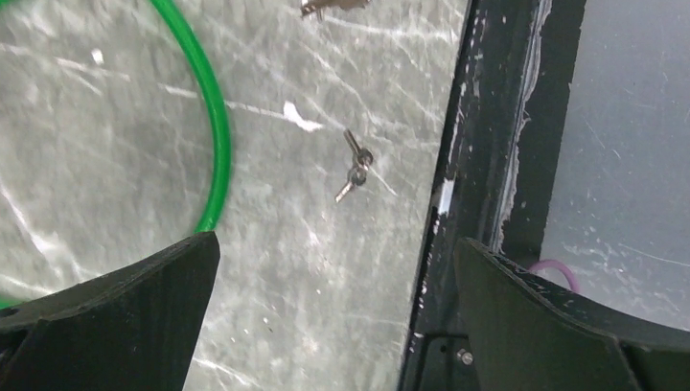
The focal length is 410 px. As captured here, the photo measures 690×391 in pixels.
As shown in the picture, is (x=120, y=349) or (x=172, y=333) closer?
(x=120, y=349)

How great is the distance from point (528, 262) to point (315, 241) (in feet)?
0.674

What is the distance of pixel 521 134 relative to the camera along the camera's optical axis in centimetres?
37.0

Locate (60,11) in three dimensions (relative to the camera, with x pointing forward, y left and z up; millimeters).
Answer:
(252, 173, 112)

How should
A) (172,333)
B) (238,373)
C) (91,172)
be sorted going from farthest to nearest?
(238,373) → (91,172) → (172,333)

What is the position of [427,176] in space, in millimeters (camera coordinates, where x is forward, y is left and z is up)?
(346, -70, 16)

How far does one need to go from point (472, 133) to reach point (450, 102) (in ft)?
0.112

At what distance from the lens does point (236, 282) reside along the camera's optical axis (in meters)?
0.298

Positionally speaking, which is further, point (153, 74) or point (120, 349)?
point (153, 74)

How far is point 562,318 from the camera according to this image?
0.251ft

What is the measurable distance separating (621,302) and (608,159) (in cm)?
15.4

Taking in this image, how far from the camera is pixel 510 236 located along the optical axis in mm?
372

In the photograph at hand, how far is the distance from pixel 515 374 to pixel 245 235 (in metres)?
0.233

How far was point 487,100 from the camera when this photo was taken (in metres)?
0.359

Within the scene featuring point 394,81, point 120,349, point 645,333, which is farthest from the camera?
point 394,81

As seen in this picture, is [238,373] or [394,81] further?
[394,81]

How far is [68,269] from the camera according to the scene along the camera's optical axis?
0.861 feet

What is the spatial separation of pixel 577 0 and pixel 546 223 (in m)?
0.212

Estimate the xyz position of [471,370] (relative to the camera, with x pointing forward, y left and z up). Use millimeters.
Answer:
(359, -111, -154)

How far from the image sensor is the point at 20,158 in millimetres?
250

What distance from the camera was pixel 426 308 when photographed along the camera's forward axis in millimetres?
352

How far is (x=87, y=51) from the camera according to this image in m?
0.258

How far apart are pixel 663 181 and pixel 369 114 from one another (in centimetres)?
35.2
